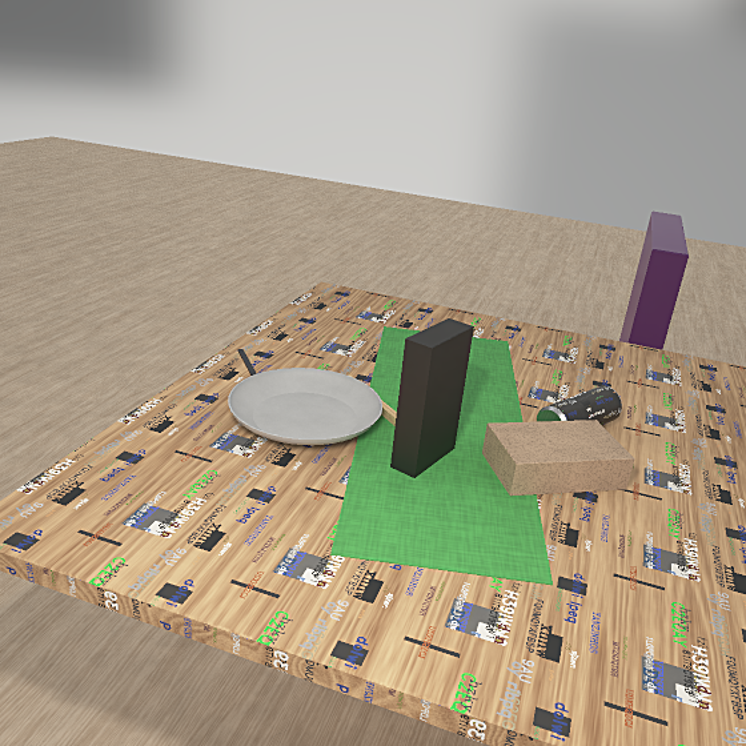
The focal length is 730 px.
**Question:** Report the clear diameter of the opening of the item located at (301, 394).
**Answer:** Approximately 20.2 centimetres

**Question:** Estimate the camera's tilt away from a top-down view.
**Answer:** Approximately 65 deg

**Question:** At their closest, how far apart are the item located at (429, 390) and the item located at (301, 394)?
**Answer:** Approximately 5.2 centimetres

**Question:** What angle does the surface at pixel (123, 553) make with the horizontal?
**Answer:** Approximately 0 deg

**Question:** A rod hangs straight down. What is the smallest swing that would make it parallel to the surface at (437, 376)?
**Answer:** Approximately 0 deg

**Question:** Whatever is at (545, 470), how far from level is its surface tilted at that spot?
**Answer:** Approximately 90 deg

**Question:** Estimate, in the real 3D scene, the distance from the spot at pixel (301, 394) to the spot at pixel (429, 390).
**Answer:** Approximately 26.7 centimetres

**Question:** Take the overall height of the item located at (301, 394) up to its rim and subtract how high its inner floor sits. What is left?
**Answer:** Approximately 2.4 centimetres

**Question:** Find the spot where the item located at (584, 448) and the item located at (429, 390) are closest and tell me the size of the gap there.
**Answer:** Approximately 3.6 centimetres

